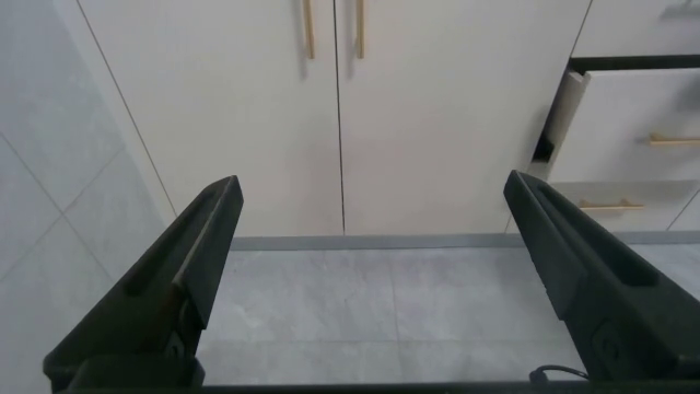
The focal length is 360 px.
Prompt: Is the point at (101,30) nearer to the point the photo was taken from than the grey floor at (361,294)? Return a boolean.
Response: true

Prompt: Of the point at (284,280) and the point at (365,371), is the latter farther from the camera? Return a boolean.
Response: false

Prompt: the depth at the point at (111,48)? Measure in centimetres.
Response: 60.1 centimeters

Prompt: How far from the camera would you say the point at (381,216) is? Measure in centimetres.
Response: 87.6 centimeters

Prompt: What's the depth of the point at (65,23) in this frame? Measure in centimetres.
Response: 57.2 centimeters

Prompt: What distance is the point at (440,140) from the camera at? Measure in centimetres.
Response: 72.7 centimeters

